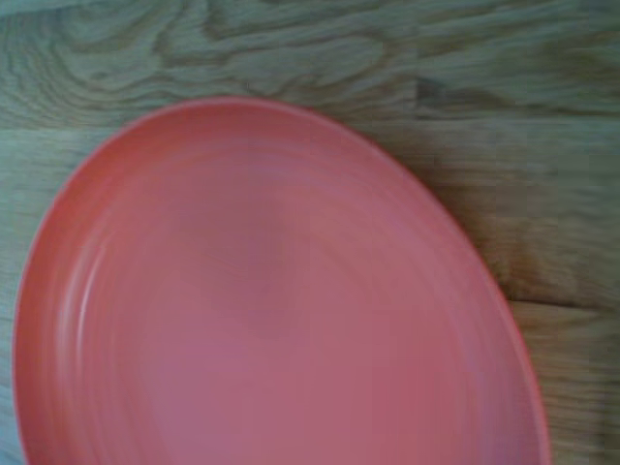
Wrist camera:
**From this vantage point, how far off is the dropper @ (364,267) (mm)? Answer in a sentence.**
I don't see the dropper anywhere in the frame.

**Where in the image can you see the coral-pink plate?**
(261,300)

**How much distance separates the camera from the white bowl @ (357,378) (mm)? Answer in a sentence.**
I don't see the white bowl anywhere in the frame.

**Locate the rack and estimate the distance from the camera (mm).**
I can't tell, because I don't see any rack.

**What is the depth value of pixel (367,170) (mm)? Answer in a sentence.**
Its depth is about 175mm.

